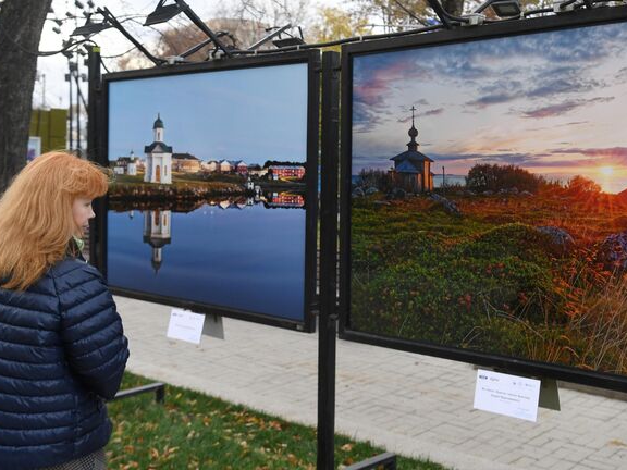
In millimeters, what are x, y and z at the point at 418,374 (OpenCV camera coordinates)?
(1028, 1368, 7941)

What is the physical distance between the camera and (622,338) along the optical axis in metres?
3.42

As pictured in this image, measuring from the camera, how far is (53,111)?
1831 cm

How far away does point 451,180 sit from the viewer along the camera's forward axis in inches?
155

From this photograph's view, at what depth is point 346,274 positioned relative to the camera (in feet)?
14.5

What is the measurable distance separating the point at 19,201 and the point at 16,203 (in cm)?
1

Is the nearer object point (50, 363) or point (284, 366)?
point (50, 363)

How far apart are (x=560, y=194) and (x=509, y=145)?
1.08 ft

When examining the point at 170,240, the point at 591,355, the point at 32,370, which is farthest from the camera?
the point at 170,240

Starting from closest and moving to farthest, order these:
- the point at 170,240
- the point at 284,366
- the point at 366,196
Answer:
the point at 366,196
the point at 170,240
the point at 284,366

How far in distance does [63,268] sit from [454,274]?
1.86 meters

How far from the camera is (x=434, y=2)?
3.64 metres

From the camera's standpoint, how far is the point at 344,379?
7.82 meters

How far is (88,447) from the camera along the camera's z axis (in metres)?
3.08

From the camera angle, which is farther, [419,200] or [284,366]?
[284,366]

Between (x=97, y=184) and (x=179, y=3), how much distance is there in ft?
6.26

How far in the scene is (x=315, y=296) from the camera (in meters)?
4.60

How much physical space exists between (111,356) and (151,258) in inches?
104

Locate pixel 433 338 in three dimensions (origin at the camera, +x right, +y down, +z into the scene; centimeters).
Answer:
(60, 52, 407)

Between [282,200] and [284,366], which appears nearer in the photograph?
[282,200]

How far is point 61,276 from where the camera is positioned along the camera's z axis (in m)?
2.98

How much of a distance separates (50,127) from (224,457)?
1446cm

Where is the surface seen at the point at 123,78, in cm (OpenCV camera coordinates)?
(-135, -111, 584)
